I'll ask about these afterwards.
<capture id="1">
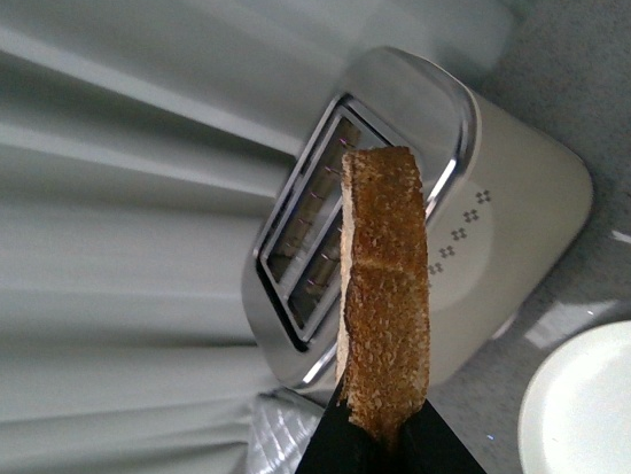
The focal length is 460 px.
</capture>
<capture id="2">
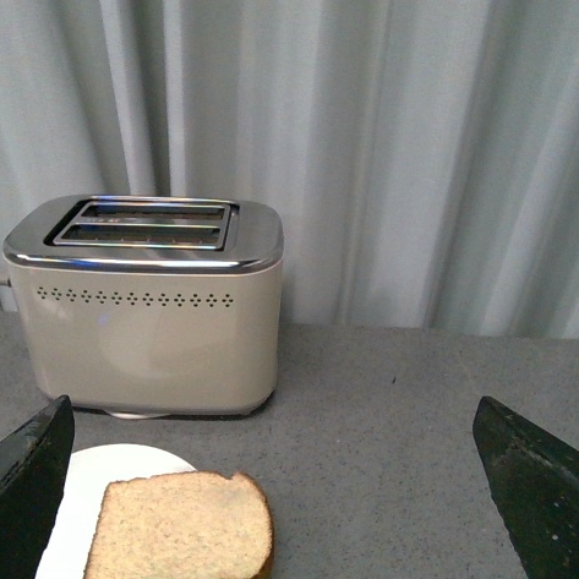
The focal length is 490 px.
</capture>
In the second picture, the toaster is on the left.
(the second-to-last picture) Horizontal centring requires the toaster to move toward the left.
